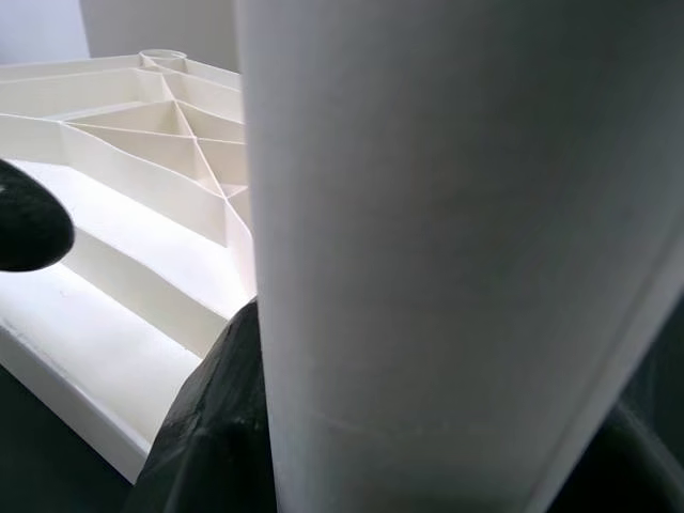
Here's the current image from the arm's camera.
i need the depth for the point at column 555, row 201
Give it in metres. 0.046 metres
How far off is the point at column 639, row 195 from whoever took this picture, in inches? 1.8 inches
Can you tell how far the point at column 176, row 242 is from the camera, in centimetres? 23.0 centimetres
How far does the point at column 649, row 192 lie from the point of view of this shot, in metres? 0.046 metres
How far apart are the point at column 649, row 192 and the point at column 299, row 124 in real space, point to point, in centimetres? 3.9 centimetres
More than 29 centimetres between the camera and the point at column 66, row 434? no
